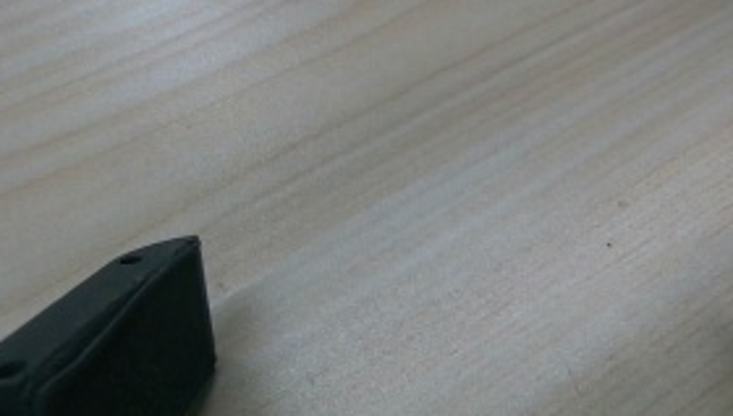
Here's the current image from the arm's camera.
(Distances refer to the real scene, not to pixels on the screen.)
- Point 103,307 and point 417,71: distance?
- Point 417,71 lies at a distance from point 103,307 of about 10.7 centimetres.
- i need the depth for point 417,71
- Point 417,71 sits 15.6 centimetres from the camera.
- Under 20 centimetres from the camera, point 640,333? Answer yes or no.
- yes
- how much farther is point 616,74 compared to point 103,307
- From the viewpoint, point 616,74 is farther than point 103,307 by approximately 7.7 centimetres.
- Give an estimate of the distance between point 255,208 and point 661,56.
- Taking depth into account, point 255,208 and point 661,56 are 11.8 centimetres apart.
